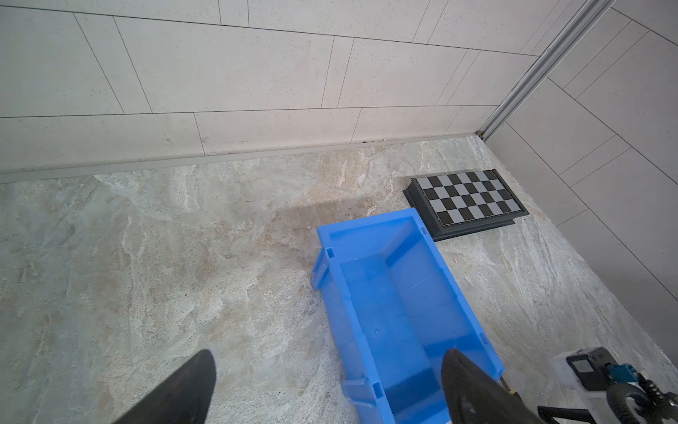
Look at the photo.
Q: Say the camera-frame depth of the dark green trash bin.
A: There isn't a dark green trash bin in this view.
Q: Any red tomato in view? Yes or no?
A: no
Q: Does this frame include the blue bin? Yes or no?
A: yes
